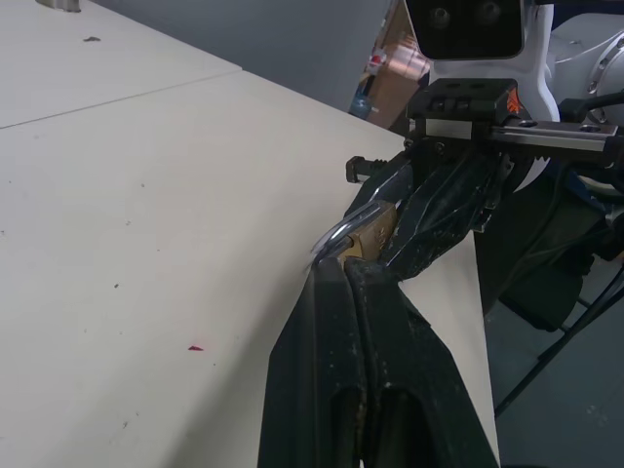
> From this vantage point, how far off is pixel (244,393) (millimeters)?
169 millimeters
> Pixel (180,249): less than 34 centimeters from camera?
yes
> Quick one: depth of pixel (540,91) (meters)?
0.149 meters
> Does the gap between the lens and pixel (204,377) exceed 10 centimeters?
yes
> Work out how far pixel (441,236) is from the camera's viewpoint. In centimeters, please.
12.1 centimeters
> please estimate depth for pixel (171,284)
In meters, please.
0.205 meters
